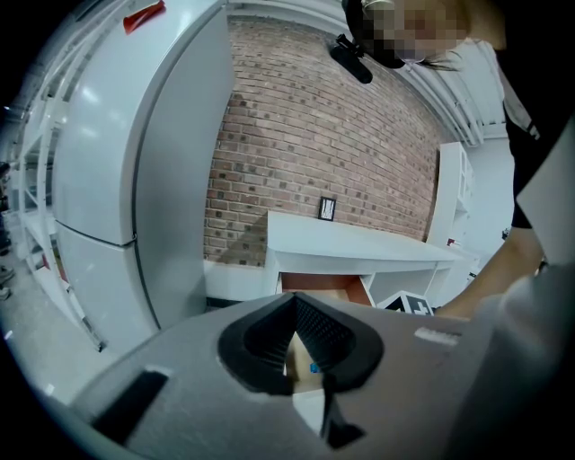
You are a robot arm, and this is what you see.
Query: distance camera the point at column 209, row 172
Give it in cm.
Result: 70.3 centimeters
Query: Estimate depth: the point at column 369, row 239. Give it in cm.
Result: 55.9 centimeters
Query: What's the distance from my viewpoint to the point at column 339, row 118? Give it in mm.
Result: 769 millimeters
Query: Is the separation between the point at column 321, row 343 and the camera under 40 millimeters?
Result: no
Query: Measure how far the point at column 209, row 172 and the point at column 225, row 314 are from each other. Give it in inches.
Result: 34.0 inches
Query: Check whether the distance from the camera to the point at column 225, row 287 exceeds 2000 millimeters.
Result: no
